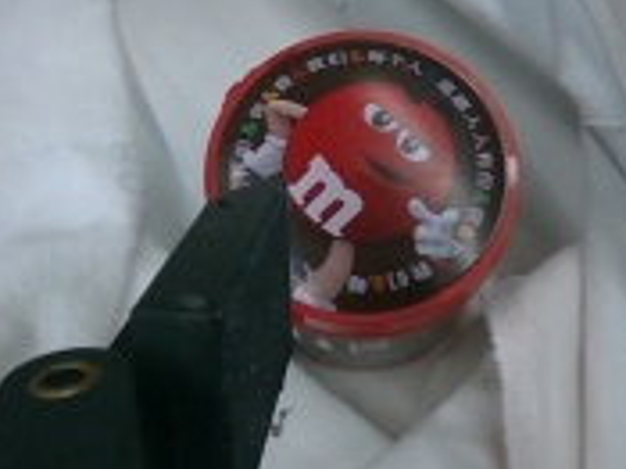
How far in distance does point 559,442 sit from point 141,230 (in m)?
0.115

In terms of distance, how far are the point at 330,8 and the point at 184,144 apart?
65 millimetres

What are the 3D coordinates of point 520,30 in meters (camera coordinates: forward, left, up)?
(0.192, -0.053, 0.052)

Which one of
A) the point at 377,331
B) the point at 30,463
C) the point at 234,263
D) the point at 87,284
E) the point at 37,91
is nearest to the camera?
the point at 30,463

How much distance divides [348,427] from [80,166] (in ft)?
0.324

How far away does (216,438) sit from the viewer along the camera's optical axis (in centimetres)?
7.5

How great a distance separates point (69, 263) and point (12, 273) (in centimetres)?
1.2

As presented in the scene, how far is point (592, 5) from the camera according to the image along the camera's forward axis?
0.557 feet

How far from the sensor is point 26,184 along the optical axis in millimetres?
210

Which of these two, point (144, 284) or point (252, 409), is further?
point (144, 284)

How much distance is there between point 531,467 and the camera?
0.510 feet

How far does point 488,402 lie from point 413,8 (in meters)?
0.137

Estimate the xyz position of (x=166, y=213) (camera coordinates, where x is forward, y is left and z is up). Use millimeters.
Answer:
(225, 40, 6)

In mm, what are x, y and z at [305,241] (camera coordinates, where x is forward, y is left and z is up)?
(152, 1, -1)

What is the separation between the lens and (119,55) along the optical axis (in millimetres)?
245

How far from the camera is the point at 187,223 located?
231 mm

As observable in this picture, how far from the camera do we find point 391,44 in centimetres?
16.5

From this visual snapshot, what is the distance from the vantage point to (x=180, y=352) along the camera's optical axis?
0.074 m

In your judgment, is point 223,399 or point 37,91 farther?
point 37,91

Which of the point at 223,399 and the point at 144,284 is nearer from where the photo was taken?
the point at 223,399

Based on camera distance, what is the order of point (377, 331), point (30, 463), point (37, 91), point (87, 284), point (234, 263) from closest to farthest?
point (30, 463), point (234, 263), point (377, 331), point (87, 284), point (37, 91)

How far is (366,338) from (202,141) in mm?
108

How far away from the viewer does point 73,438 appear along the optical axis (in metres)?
0.064
